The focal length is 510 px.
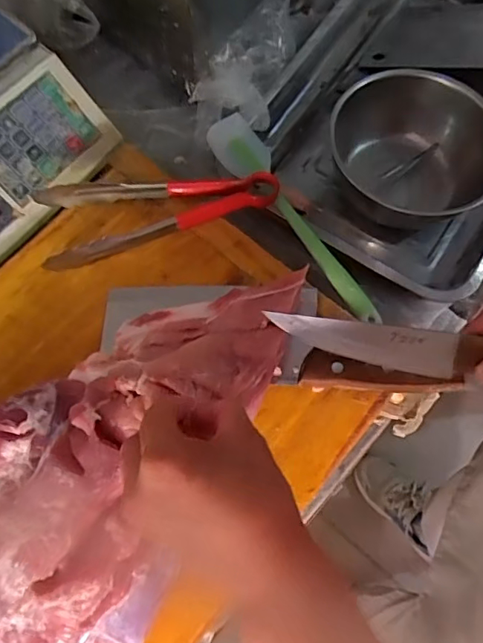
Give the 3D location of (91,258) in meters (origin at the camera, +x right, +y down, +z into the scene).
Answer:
(-0.141, -0.059, 0.477)

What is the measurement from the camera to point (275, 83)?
0.56m

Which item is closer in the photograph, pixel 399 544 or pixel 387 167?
pixel 387 167

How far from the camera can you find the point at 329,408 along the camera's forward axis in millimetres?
433

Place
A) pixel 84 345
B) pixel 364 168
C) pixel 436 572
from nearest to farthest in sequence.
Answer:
pixel 84 345
pixel 364 168
pixel 436 572

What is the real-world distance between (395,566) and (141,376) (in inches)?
41.96

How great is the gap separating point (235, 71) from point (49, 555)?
47.0cm

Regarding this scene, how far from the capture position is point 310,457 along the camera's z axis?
423 millimetres

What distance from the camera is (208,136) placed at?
52.4 centimetres

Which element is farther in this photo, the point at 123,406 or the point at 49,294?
the point at 49,294

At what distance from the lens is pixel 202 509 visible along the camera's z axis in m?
0.26

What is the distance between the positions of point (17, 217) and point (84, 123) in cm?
11.8

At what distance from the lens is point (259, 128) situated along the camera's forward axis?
516mm

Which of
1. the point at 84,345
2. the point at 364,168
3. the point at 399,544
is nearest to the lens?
the point at 84,345

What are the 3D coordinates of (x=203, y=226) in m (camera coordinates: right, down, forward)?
(-0.036, -0.091, 0.487)

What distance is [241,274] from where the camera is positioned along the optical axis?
0.48 m

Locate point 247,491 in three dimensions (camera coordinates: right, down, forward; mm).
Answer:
(3, 92, 276)

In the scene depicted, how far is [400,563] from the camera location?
3.939 ft

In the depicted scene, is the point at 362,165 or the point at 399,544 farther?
the point at 399,544

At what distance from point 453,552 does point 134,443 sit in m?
0.59

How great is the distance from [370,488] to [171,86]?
3.287 feet

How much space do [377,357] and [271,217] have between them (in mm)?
214

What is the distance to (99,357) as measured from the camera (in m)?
0.43
